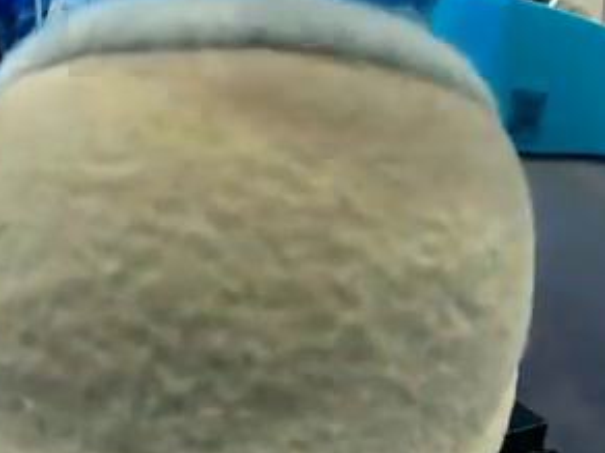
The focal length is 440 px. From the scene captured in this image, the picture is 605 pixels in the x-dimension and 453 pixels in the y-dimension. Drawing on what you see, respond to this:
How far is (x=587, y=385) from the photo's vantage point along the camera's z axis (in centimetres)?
14.5

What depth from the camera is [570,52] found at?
328 mm

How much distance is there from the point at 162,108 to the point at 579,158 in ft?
1.53

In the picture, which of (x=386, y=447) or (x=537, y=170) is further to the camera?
(x=537, y=170)

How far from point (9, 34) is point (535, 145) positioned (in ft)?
7.13

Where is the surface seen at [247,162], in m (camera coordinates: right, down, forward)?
(-0.005, -0.006, 0.039)

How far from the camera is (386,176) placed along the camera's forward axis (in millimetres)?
42

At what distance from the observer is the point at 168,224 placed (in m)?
0.04

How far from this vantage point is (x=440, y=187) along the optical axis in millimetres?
44

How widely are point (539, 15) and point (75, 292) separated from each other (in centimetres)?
39.8

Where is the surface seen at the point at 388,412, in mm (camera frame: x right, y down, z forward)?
(10, 20, 43)

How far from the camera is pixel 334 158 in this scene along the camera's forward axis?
0.135 feet

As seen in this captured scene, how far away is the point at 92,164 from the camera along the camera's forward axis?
1.45 inches

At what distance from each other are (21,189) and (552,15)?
0.41 meters

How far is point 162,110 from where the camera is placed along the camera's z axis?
0.04m

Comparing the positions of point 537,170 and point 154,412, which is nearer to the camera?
point 154,412

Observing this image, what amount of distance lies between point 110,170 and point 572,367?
0.625 ft

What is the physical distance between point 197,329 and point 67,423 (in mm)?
18

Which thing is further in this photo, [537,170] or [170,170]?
[537,170]

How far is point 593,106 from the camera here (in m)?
0.36

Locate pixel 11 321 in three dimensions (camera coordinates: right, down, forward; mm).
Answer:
(-29, 10, 36)
